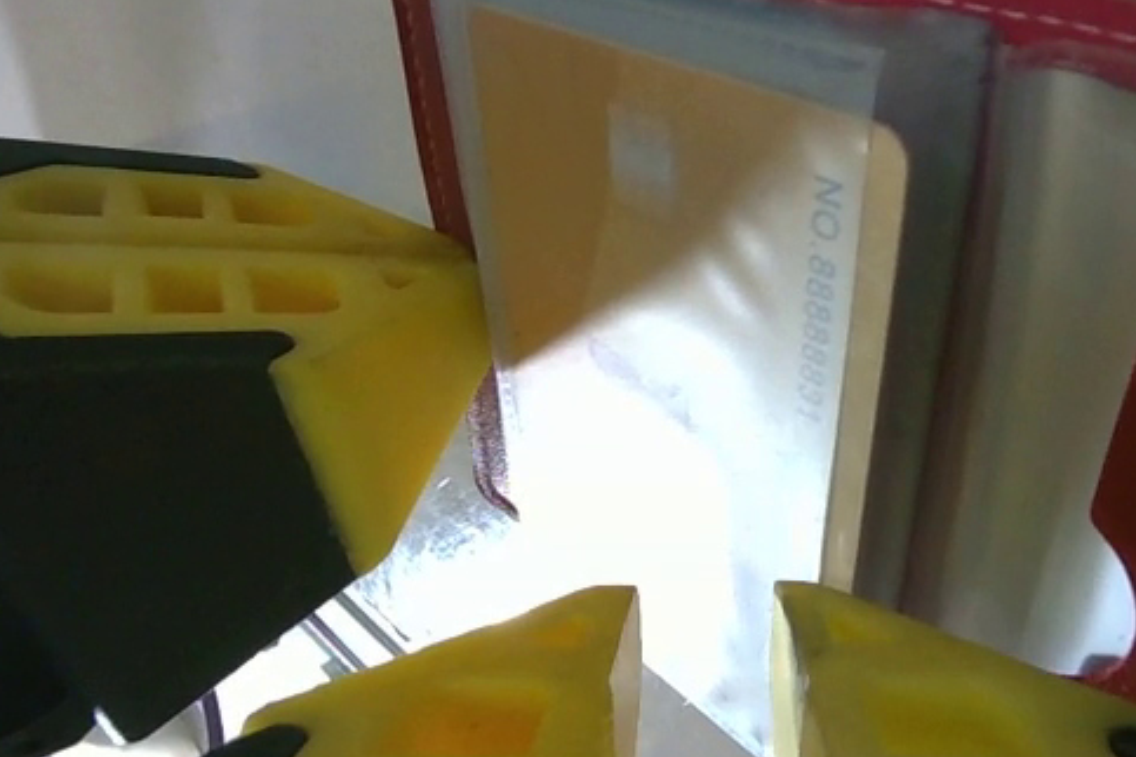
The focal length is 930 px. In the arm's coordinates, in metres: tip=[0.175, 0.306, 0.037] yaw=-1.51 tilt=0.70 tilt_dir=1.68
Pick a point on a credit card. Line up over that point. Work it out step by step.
Credit card: at (650, 262)
Going straight down, the gripper lands at: (766, 574)
Offset right in the picture ≈ -0.016 m
Offset up in the picture ≈ 0.033 m
Picture right, in the arm's axes = (cos(yaw), sin(yaw)) = (cos(-1.51), sin(-1.51)) = (0.061, -0.998)
Picture up, in the arm's axes = (-sin(yaw), cos(yaw)) = (0.998, 0.061)
Move = offset right × picture right + offset up × picture up = -0.016 × (0.061, -0.998) + 0.033 × (0.998, 0.061) = (0.032, 0.018) m
Target = tip + move = (0.175, 0.306) + (0.032, 0.018) = (0.207, 0.324) m
Length of the move = √(0.032² + 0.018²) = 0.037 m
Lined up already (within 0.02 m)? 0.037 ≥ 0.02, so no
